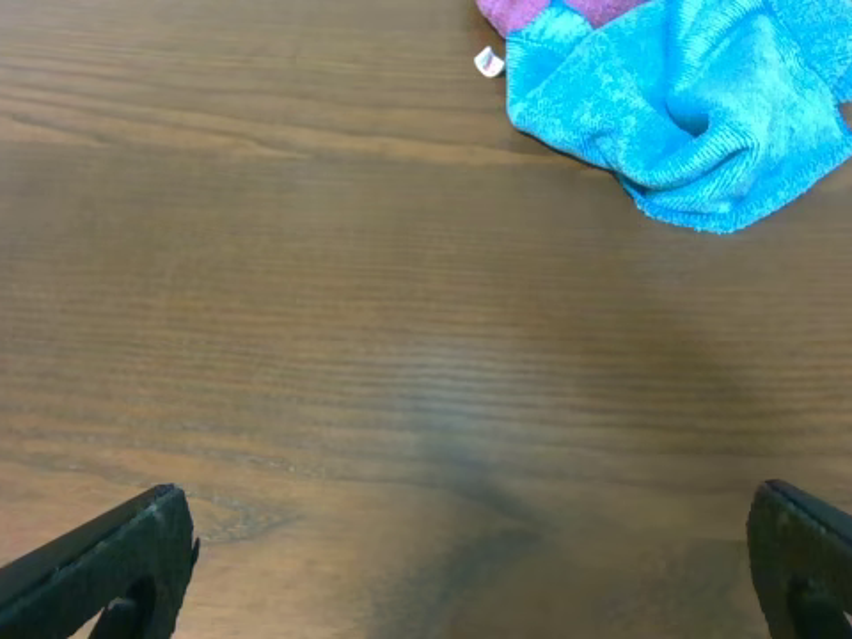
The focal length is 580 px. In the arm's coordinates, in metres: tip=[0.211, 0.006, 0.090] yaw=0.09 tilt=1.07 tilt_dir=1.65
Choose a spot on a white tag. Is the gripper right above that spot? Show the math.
White tag: pixel (489, 63)
Where the gripper would land: (451, 626)
Error right in the image ≈ 0.016 m
Error up in the image ≈ 0.301 m
Image right, in the arm's axes = (cos(yaw), sin(yaw)) = (cos(0.09), sin(0.09)) = (0.996, 0.090)
Image up, in the arm's axes = (-sin(yaw), cos(yaw)) = (-0.090, 0.996)
Move = error right · image right + error up · image up = 0.016 · (0.996, 0.090) + 0.301 · (-0.090, 0.996) = (-0.011, 0.301) m
Target = tip + move = (0.211, 0.006) + (-0.011, 0.301) = (0.200, 0.307) m
Length of the move = √((-0.011)² + 0.301²) = 0.301 m
Lined up (within 0.02 m)? 0.301 ≥ 0.02, so no
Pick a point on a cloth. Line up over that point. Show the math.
Cloth: pixel (689, 94)
Where the gripper would land: (451, 626)
Error right in the image ≈ 0.105 m
Error up in the image ≈ 0.212 m
Image right, in the arm's axes = (cos(yaw), sin(yaw)) = (cos(0.09), sin(0.09)) = (0.996, 0.090)
Image up, in the arm's axes = (-sin(yaw), cos(yaw)) = (-0.090, 0.996)
Move = error right · image right + error up · image up = 0.105 · (0.996, 0.090) + 0.212 · (-0.090, 0.996) = (0.085, 0.221) m
Target = tip + move = (0.211, 0.006) + (0.085, 0.221) = (0.296, 0.227) m
Length of the move = √(0.085² + 0.221²) = 0.237 m
Lined up before the move (within 0.02 m)? 0.237 ≥ 0.02, so no
